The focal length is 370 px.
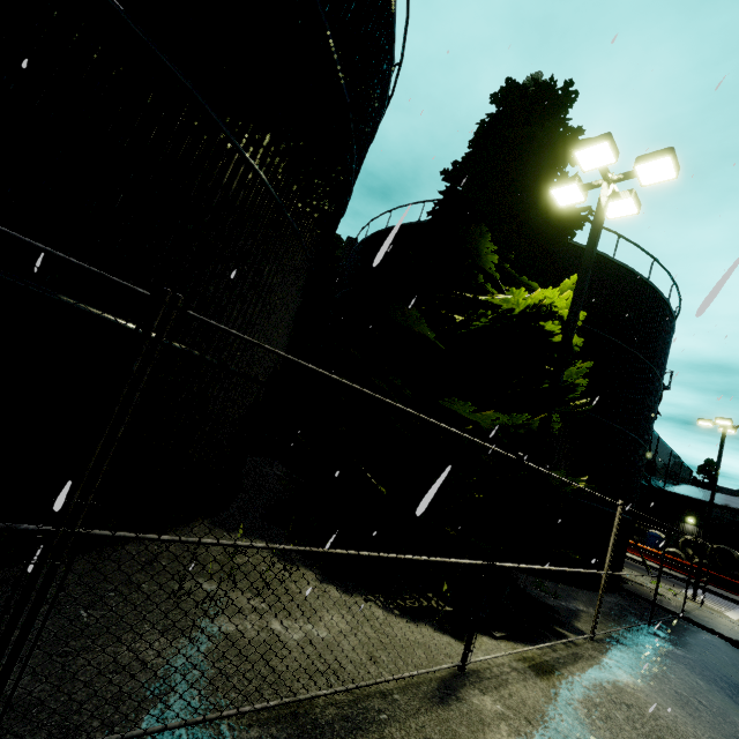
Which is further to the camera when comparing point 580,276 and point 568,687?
point 580,276

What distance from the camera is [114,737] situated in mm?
2604

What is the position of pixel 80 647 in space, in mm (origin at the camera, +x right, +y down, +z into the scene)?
(-2653, 2547, 3389)

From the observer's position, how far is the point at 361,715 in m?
3.76

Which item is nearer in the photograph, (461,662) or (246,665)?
(246,665)

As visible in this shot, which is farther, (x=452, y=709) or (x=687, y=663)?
(x=687, y=663)

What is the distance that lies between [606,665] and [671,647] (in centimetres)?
479

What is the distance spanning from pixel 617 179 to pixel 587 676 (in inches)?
394

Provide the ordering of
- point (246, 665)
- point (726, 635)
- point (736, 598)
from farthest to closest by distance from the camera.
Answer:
point (736, 598)
point (726, 635)
point (246, 665)

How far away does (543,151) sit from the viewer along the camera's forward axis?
34.7ft

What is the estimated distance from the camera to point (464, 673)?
518 centimetres

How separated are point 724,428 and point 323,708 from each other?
27437 mm

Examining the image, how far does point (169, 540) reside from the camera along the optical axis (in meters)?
2.71

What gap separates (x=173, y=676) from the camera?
11.3 ft

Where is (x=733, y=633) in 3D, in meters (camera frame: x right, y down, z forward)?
(13.93, 10.09, 14.13)

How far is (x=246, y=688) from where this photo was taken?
3582 millimetres

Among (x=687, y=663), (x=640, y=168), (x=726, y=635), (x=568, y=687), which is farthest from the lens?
(x=726, y=635)

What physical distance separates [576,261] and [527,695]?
13.9 metres

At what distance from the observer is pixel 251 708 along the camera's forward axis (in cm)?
322

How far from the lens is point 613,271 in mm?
14531

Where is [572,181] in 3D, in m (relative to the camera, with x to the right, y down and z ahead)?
(4.84, -4.48, 8.83)

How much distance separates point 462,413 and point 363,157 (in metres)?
7.98

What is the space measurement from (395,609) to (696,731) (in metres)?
5.28
